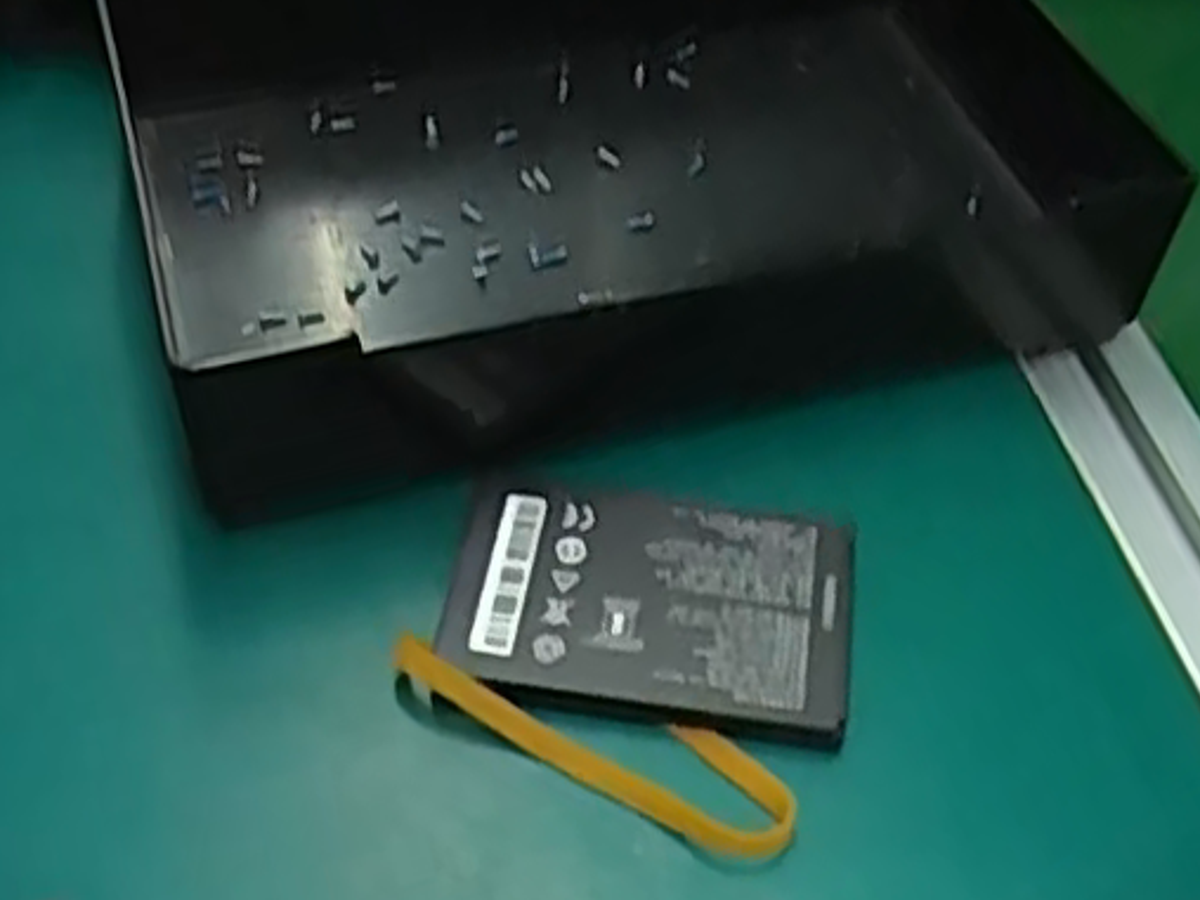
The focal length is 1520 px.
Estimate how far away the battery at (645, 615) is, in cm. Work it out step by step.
Opposite edges: (452, 573), (851, 639)
True span ≈ 9.1 cm
Span in the image = √((851 - 452)² + (639 - 573)²) = 404 px
Distance = focal length · true span / span in the image = 1520 · 9.1 / 404 = 34.2 cm
